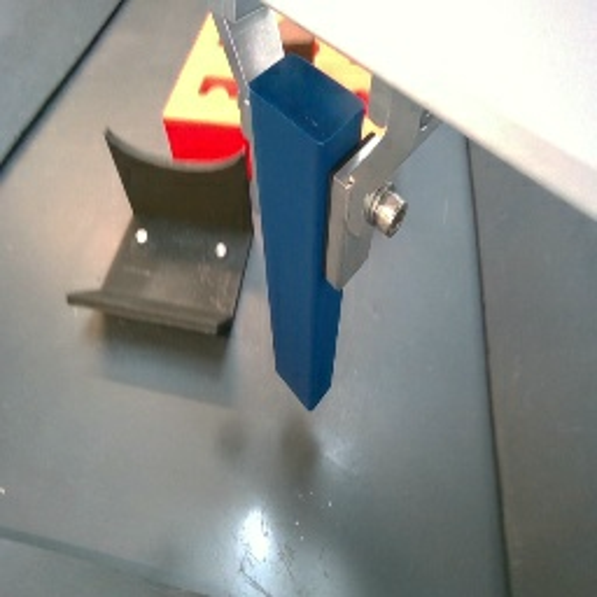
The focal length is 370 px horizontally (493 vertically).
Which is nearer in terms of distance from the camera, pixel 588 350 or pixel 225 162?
pixel 588 350

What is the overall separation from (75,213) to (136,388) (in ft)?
0.56

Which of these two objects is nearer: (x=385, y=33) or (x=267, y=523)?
(x=385, y=33)

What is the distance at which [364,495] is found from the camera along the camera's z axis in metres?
0.25

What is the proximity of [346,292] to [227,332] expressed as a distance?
10.6cm

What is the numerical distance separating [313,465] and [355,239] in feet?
0.55

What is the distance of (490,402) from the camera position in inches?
10.70

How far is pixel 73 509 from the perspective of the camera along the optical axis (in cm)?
24.5

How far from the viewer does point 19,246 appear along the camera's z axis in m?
0.35

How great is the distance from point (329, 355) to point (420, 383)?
0.12m

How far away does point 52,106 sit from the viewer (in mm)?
444

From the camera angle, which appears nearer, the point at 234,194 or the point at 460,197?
the point at 234,194

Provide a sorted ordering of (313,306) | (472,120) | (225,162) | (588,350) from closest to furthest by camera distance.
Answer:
(472,120) → (313,306) → (588,350) → (225,162)

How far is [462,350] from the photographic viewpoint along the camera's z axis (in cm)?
29.4

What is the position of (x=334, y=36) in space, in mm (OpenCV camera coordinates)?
(10, -44, 81)

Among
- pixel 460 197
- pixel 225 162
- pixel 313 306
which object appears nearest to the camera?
pixel 313 306

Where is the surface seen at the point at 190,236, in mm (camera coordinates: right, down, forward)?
(-95, -43, 339)

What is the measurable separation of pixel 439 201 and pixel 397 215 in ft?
0.94

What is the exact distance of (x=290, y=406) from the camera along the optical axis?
275mm

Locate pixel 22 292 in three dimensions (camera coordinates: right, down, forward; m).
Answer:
(-0.241, -0.004, 0.323)

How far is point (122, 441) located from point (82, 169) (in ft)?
0.81

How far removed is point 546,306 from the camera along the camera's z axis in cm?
26.2

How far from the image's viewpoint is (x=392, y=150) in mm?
103
